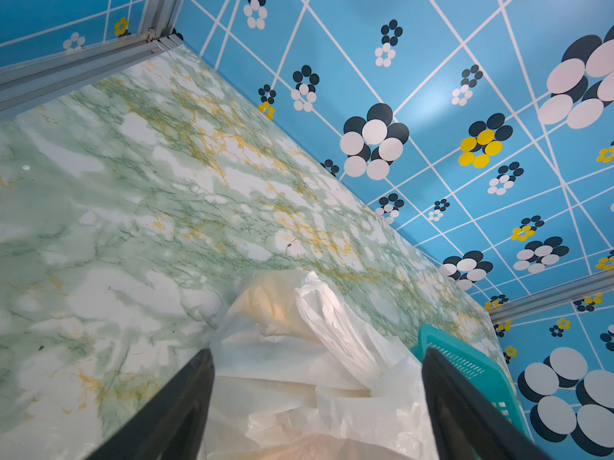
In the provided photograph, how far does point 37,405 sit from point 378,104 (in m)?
0.59

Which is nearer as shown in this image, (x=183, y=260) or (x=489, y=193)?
(x=183, y=260)

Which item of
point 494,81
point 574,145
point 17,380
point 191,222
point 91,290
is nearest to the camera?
point 17,380

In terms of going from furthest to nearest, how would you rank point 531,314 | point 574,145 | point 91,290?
point 531,314 > point 574,145 > point 91,290

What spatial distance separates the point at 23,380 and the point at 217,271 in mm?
160

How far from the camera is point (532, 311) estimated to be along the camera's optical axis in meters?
0.81

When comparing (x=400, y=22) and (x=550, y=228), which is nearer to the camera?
(x=400, y=22)

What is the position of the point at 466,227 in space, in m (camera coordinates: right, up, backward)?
(0.436, 0.008, -0.688)

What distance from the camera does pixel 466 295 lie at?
2.629 ft

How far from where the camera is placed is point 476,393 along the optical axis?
0.07m

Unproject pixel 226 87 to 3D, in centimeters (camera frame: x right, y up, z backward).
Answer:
(-15.6, 26.1, -49.3)

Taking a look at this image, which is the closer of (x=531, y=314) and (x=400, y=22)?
(x=400, y=22)

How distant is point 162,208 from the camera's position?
0.31 m

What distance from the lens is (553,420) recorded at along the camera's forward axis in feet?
2.19

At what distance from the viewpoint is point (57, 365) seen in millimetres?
204

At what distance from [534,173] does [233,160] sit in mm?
651

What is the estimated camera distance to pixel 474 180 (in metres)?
0.60

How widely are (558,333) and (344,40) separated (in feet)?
3.08

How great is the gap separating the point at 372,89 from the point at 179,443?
56.1 cm

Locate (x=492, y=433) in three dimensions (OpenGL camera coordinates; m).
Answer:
(0.044, -0.045, -0.062)

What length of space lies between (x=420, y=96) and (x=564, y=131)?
304 millimetres

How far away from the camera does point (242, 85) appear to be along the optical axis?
1.767 feet

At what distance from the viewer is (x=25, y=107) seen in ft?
0.87
